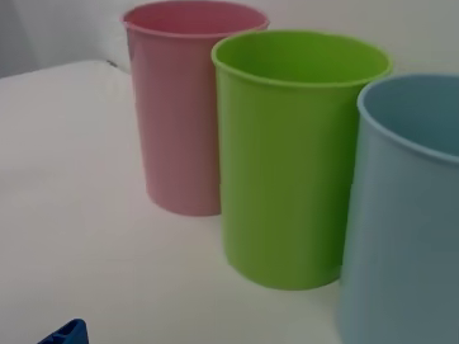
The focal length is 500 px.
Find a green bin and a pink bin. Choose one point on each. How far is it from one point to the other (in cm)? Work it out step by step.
Green bin: at (288, 123), depth ≈ 40.2 cm
Pink bin: at (174, 75), depth ≈ 51.3 cm
Difference across the image ≈ 13.0 cm
Depth difference = 51.3 - 40.2 = 11.1 cm
Total distance = √(difference across the image² + depth difference²) = √(13.0² + 11.1²) = 17.1 cm
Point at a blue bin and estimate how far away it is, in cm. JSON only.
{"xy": [441, 197], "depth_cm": 30.9}
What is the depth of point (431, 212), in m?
0.32
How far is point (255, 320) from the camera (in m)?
0.47
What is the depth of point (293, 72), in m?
0.53
